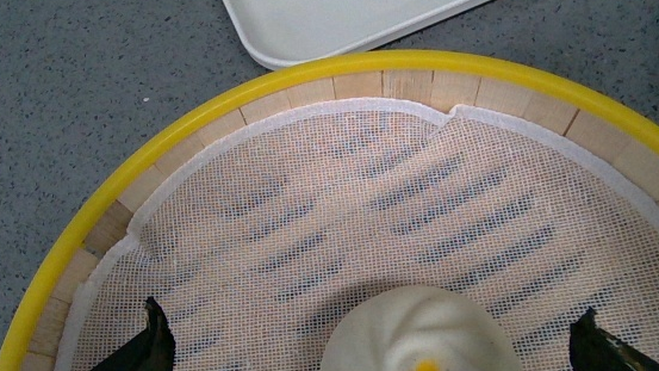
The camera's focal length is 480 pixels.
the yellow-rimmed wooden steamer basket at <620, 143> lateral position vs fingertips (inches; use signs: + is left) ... -3
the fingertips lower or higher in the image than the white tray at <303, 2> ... lower
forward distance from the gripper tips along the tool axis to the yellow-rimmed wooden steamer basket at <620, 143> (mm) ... 63
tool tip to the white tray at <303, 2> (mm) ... 214
